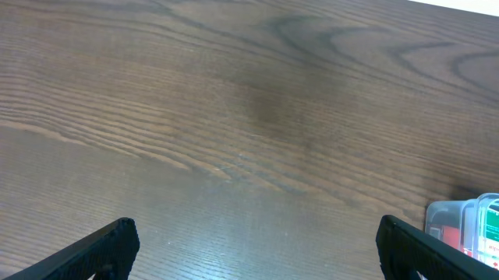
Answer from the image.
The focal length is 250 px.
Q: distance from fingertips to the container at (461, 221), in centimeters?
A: 32.4 centimeters.
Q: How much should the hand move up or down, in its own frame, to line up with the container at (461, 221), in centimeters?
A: Down: 14.3 centimeters.
